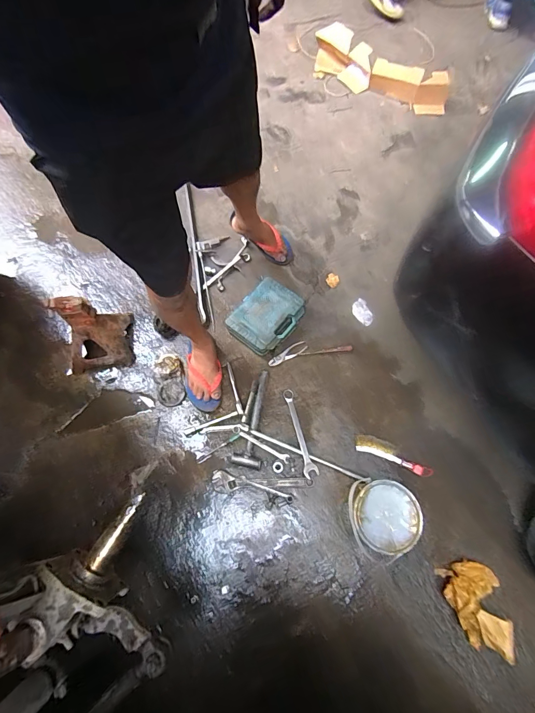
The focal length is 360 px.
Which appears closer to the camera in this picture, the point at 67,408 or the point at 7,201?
the point at 67,408

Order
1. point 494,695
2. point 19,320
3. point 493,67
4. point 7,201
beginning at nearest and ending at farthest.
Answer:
point 494,695 < point 19,320 < point 7,201 < point 493,67

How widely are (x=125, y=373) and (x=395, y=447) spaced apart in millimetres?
863

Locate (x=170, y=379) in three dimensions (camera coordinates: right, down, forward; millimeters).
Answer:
(-306, 73, 1127)

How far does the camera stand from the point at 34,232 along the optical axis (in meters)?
1.296

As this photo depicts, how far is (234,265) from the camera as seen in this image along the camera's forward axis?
1.274 metres

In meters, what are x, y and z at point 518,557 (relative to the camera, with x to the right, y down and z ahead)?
(0.688, 0.551, 0.981)

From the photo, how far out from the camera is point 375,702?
87.1 centimetres

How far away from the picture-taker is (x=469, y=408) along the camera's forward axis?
1097mm

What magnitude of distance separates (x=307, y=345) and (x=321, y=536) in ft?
1.882

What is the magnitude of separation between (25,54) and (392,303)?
1107 millimetres

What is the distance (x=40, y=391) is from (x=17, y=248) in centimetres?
55.2

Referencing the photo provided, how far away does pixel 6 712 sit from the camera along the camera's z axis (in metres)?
0.464

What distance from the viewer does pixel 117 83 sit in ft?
1.295

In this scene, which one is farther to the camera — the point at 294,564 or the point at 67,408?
the point at 67,408

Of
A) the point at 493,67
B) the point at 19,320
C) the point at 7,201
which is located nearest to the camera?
the point at 19,320

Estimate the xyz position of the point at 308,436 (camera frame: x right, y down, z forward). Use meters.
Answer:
(0.126, 0.243, 1.095)

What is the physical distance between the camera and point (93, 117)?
416 mm

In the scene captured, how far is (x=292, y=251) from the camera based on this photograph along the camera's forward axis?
1314 millimetres

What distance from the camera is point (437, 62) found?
5.501 feet

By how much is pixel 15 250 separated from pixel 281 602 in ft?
4.657

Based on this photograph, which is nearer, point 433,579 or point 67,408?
point 433,579

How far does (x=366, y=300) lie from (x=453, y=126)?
3.019 feet
